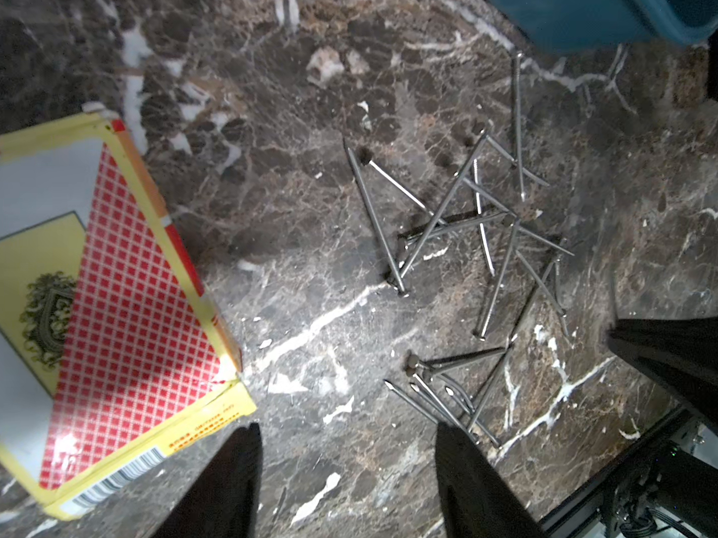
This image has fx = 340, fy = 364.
The playing-card box at [47, 296], left or right of the fingertips, and how much (mm)? Answer in JSON. Positive means right.
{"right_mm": -84}
The storage box at [598, 3], left or right of the fingertips, and how much (mm)? Answer in JSON. Positive means right.
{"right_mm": 101}
would 200 millimeters of forward travel leave the gripper short of the storage box at [598, 3]
Answer in JSON.
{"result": false}
